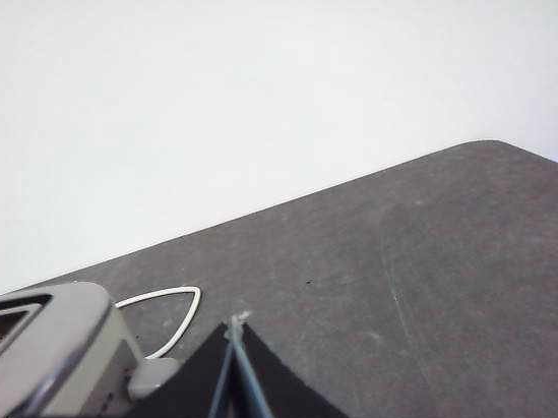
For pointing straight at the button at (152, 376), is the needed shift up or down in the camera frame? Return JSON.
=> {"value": "down"}
